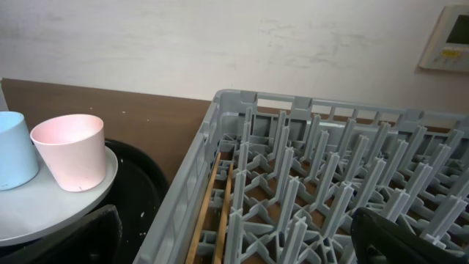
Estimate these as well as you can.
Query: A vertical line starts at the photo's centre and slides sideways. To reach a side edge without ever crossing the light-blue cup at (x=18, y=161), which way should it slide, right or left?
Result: right
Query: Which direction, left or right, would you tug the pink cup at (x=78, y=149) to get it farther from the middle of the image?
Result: left
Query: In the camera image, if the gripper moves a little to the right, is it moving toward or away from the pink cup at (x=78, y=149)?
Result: away from
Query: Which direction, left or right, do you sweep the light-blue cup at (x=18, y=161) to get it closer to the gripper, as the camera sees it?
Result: right
